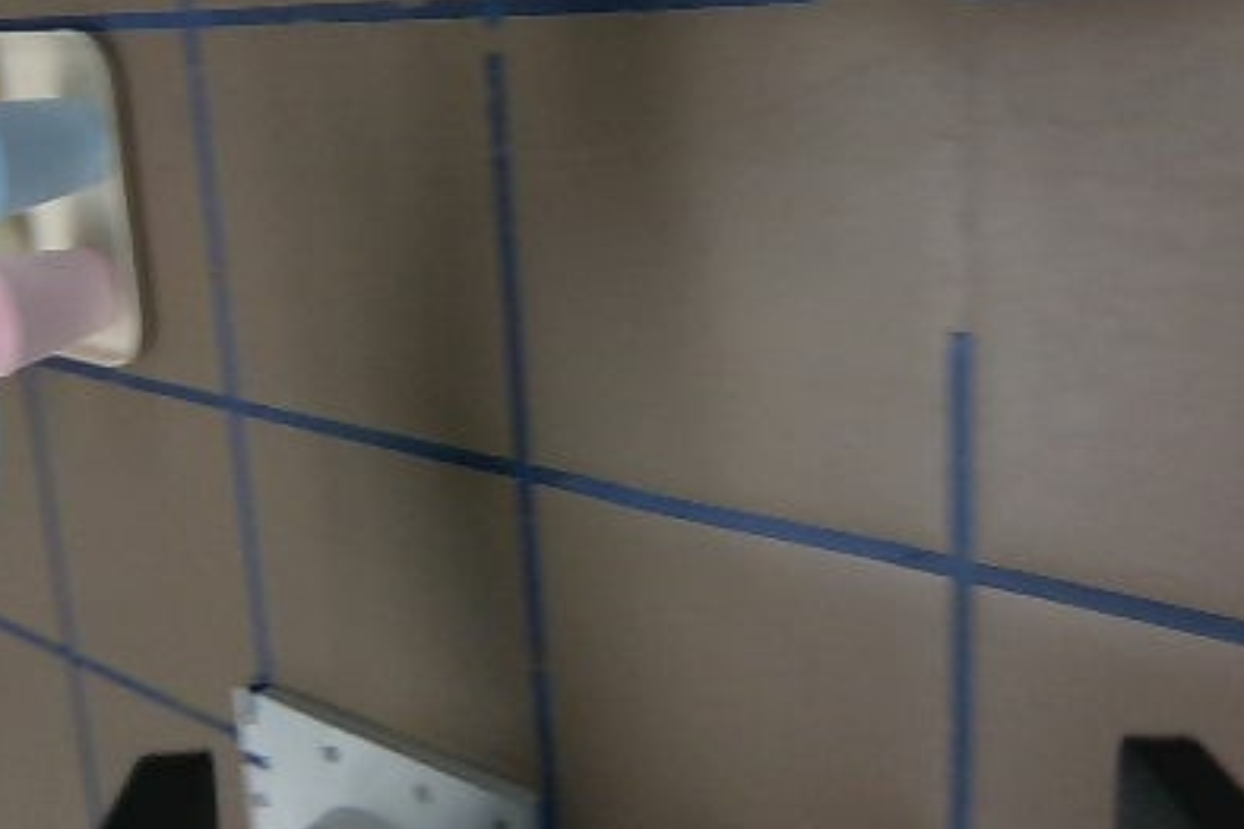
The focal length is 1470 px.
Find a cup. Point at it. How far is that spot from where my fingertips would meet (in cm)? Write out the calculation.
Where the fingertips would meet: pixel (656, 781), depth: about 16.0 cm
Cup: pixel (23, 308), depth: about 90.0 cm
Forward = object depth - fingertip depth = 90.0 - 16.0 = 74.0 cm
Right of the fingertips: about -33.1 cm
Down from the fingertips: about -2.3 cm
Straight-line distance = sqrt(forward^2 + right^2 + down^2) = sqrt(74.0^2 + (-33.1)^2 + (-2.3)^2) = 81.1 cm
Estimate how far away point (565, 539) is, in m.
0.76
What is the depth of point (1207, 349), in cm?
52.6
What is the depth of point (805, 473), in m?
0.65
